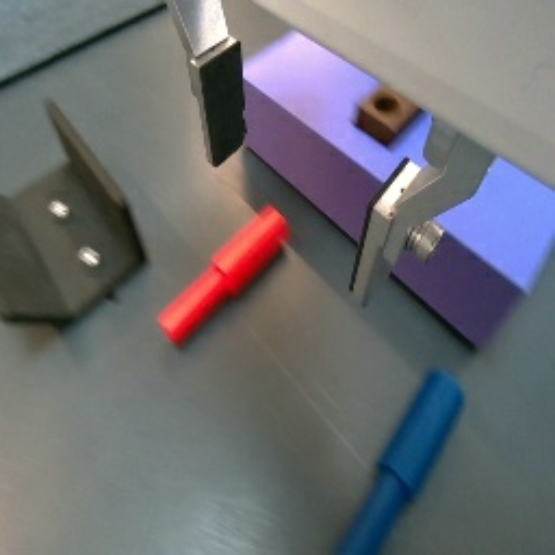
Operator: Of pixel [289, 452] and pixel [334, 302], which sits deeper in the scene?
Robot: I'd go with pixel [334, 302].
Operator: Compare pixel [40, 495] with pixel [92, 224]: which one is closer to the camera?
Robot: Closer: pixel [40, 495]
Operator: What distance is there between pixel [334, 302] and pixel [42, 313]?
Robot: approx 18.8 cm
Operator: What's the depth to pixel [352, 469]?
Robot: 18.6 cm.
Operator: Give me the depth of pixel [42, 313].
Robot: Maybe 20.7 cm.
Operator: How far is it from pixel [289, 452] over to pixel [92, 224]?
Robot: About 19.6 cm, straight-line.
